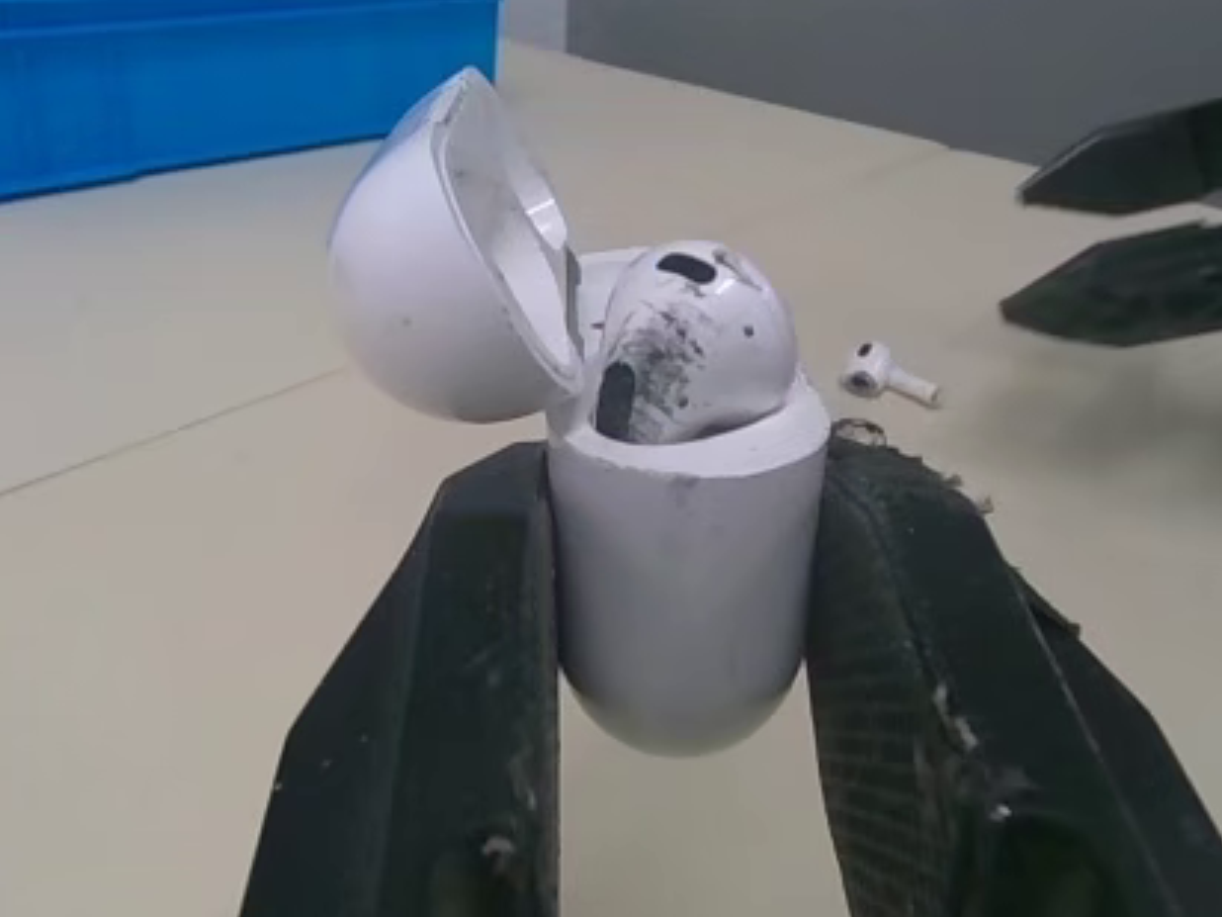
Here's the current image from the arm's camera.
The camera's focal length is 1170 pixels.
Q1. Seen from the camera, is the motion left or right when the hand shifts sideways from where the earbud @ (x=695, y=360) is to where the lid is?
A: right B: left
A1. B

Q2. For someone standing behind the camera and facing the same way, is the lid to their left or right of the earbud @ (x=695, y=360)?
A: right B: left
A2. B

